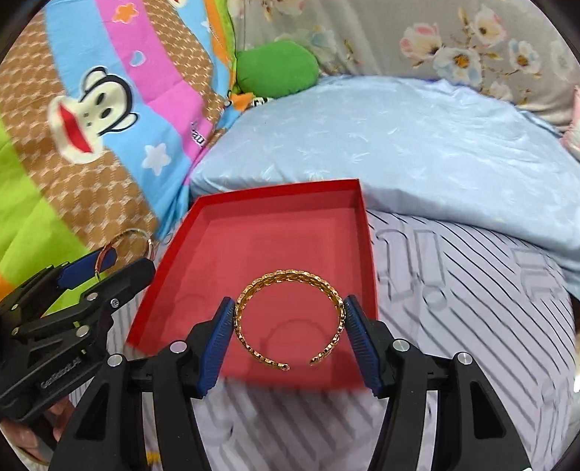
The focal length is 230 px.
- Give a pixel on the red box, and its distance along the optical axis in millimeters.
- x=277, y=188, 314 mm
